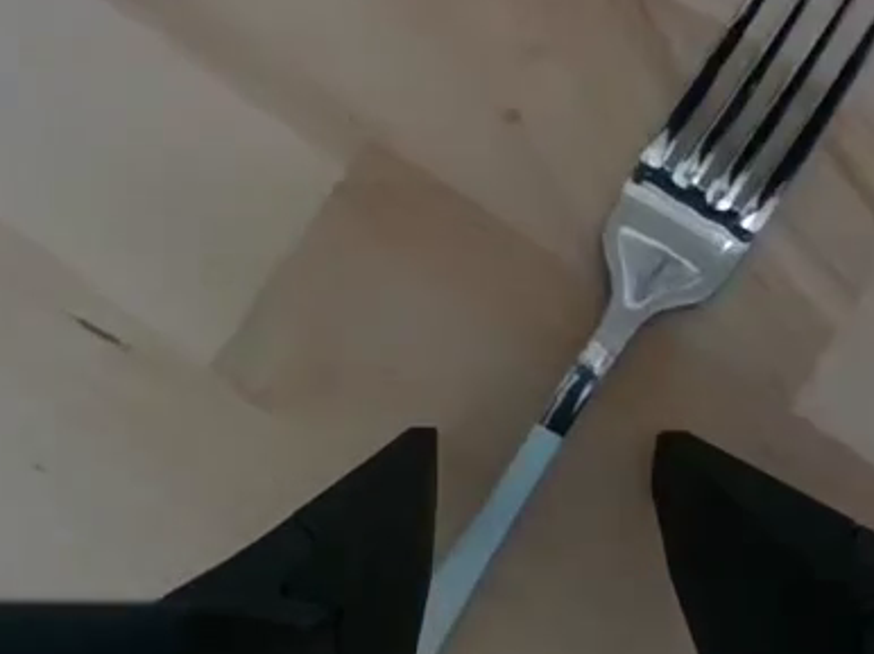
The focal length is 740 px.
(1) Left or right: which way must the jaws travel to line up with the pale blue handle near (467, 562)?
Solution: Pretty sure it's left.
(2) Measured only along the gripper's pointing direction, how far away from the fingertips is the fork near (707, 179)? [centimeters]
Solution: Looks like 1.6 cm.
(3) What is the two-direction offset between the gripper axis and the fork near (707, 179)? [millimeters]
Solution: It's 22 mm right and 41 mm up.
